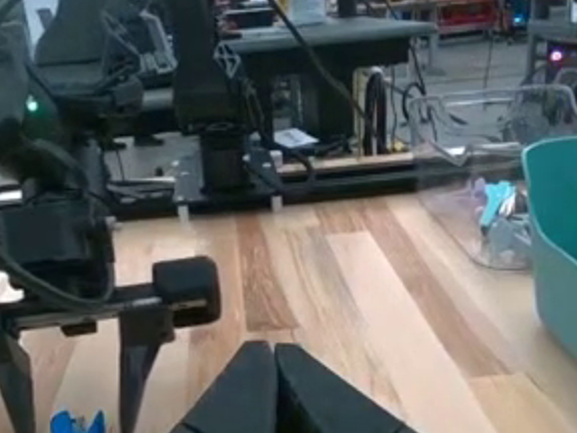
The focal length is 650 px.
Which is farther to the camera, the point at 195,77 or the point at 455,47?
the point at 455,47

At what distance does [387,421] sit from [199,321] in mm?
355

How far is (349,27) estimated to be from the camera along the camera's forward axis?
1.259m

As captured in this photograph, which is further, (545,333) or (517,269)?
(517,269)

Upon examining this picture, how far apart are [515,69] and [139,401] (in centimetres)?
377.8

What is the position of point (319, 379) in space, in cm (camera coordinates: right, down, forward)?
(0.4, 2.2, 8.8)

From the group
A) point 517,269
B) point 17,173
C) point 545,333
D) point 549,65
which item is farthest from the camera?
point 549,65

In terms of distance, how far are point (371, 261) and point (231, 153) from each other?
0.226 meters

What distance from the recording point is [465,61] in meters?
3.945

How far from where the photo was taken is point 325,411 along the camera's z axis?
77mm

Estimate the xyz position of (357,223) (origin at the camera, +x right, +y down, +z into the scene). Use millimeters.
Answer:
(69, 8, 689)

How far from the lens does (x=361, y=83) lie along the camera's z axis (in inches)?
54.53

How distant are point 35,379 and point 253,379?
39.8 cm

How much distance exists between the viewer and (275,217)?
2.386 feet

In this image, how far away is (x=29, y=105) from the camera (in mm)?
355

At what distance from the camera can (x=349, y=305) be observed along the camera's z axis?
51.7 centimetres

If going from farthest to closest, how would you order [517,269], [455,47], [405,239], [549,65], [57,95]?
[455,47] → [549,65] → [405,239] → [517,269] → [57,95]

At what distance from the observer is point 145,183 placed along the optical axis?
80.2cm

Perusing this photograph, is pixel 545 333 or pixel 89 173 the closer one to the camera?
pixel 89 173

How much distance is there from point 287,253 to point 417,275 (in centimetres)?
12.7

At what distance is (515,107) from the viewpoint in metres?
0.772

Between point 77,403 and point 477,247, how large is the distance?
37.3 cm

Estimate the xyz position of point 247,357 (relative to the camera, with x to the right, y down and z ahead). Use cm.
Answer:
(-0.6, 2.1, 9.5)
